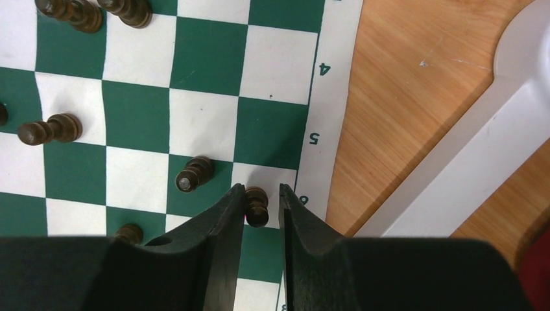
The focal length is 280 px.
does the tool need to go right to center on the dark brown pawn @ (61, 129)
No.
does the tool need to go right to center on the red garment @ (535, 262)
Yes.
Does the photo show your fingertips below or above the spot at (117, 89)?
Below.
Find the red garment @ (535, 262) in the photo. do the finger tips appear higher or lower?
Higher.
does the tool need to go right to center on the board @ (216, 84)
No.
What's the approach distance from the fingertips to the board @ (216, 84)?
42mm.
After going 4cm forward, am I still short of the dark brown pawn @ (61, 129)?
No.
